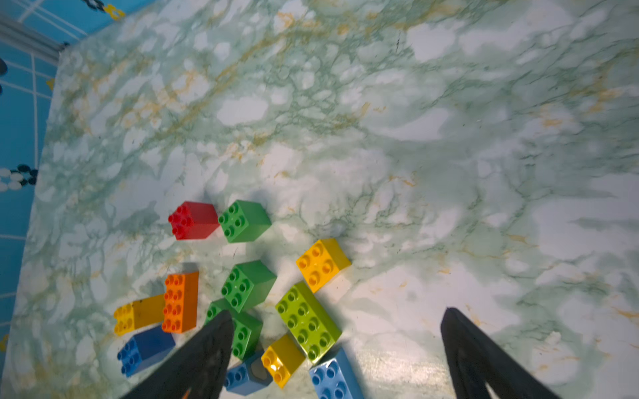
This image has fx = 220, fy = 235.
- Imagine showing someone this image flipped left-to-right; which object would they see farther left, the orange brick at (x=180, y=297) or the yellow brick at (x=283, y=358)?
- the yellow brick
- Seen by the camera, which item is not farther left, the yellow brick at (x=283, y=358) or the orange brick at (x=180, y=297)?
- the yellow brick
